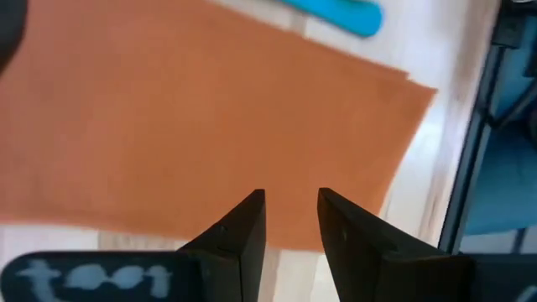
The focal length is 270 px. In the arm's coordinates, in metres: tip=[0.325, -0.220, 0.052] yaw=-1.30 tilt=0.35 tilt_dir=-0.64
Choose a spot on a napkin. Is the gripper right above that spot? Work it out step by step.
Napkin: at (211, 118)
Going straight down, the gripper lands at: (265, 177)
Error right in the picture ≈ -0.029 m
Error up in the picture ≈ 0.032 m
Picture right, in the arm's axes = (cos(yaw), sin(yaw)) = (cos(-1.30), sin(-1.30)) = (0.267, -0.964)
Picture up, in the arm's axes = (-sin(yaw), cos(yaw)) = (0.964, 0.267)
Move = error right · picture right + error up · picture up = -0.029 · (0.267, -0.964) + 0.032 · (0.964, 0.267) = (0.023, 0.037) m
Goal = tip + move = (0.325, -0.220) + (0.023, 0.037) = (0.348, -0.183) m
Length of the move = √(0.023² + 0.037²) = 0.044 m
Lined up (within 0.02 m)? 0.044 ≥ 0.02, so no
